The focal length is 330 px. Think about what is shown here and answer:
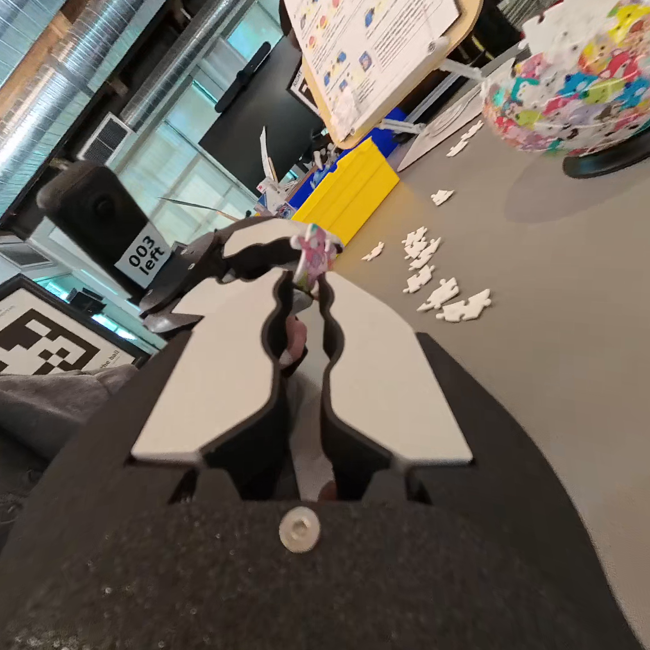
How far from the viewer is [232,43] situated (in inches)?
169.16

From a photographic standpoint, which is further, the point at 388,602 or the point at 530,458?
the point at 530,458

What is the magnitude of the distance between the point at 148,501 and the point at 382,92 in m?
0.684

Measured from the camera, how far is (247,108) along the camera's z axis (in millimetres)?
3451

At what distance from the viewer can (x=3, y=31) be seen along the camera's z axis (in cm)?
188.5

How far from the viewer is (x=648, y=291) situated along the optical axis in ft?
0.577

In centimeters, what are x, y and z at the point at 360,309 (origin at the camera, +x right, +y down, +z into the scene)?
(1.1, -0.5, 10.4)

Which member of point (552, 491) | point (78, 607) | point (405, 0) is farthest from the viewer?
point (405, 0)

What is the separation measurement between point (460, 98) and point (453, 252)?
1.874ft

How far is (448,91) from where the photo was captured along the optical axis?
778 mm

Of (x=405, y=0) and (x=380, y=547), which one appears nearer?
(x=380, y=547)

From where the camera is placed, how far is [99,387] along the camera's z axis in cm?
38.6

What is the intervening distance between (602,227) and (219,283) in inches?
9.56

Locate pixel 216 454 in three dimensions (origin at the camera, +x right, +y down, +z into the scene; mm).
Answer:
(-21, 25, 64)

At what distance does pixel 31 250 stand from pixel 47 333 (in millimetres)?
4929

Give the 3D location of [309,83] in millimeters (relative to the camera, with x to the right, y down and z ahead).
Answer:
(-37, -523, 673)

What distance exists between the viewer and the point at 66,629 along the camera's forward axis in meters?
0.041

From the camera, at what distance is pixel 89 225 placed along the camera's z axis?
184 mm

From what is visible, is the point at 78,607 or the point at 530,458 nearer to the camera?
the point at 78,607

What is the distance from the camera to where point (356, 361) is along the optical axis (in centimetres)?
8.6

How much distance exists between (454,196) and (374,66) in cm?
33.0

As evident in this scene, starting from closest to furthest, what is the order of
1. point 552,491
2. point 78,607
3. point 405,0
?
point 78,607 → point 552,491 → point 405,0

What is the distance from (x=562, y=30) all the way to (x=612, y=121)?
12.4cm
